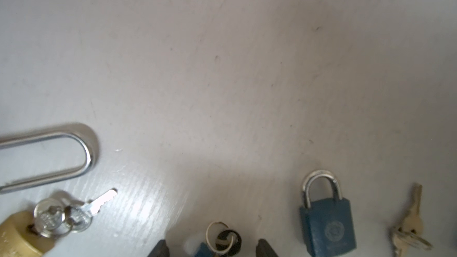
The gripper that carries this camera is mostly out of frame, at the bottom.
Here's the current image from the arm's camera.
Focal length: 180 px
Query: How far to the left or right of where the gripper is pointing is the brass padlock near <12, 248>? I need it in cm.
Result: left: 9.7 cm
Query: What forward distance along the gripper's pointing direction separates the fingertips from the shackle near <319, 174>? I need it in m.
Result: 0.017 m
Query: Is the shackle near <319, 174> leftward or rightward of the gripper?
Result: right
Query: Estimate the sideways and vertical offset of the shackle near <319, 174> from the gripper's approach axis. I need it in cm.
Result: right: 5.8 cm, up: 3.4 cm
